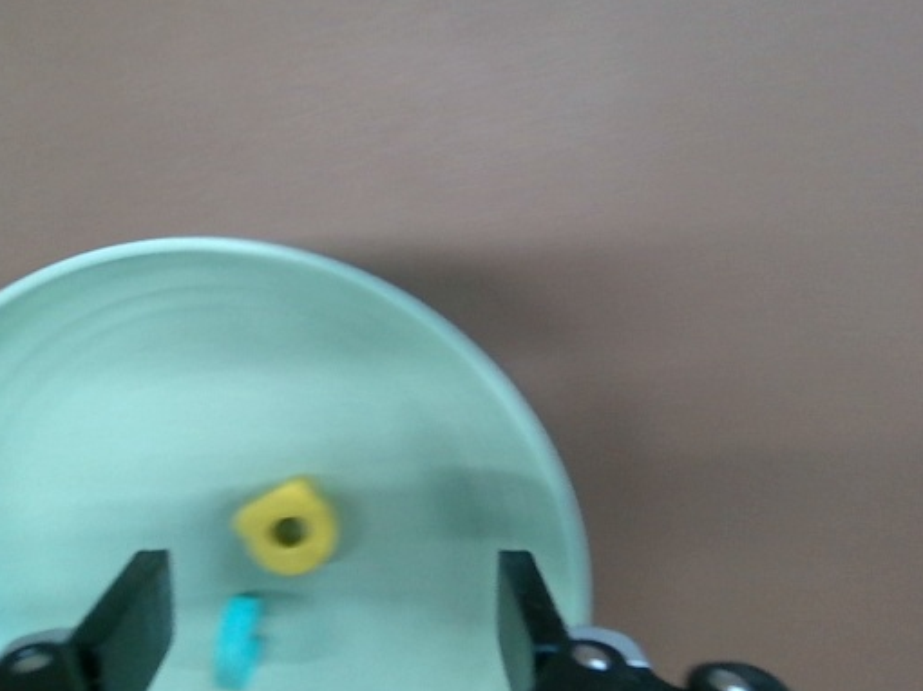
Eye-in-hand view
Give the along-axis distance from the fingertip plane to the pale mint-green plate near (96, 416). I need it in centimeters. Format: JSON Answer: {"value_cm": 3.8}
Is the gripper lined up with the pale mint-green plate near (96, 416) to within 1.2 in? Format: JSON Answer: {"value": false}
